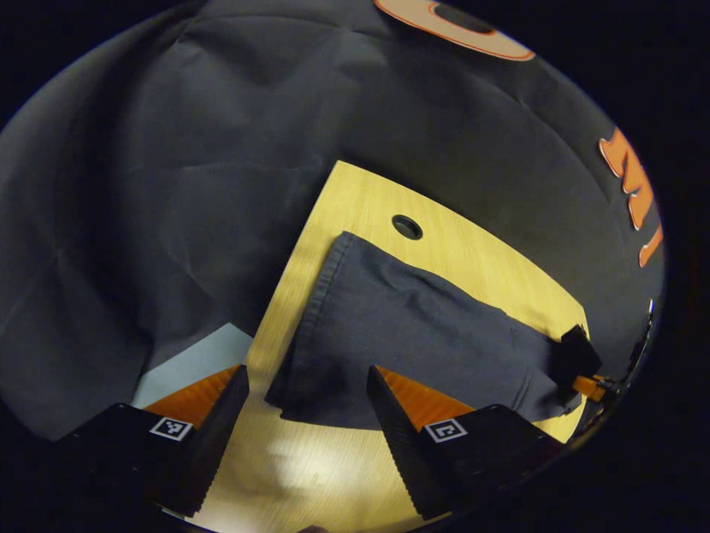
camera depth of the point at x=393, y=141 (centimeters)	37.4
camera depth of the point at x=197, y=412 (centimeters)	6.2
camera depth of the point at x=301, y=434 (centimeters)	13.1
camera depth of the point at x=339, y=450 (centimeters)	13.0
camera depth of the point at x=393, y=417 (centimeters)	9.0
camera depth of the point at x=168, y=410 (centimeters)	5.6
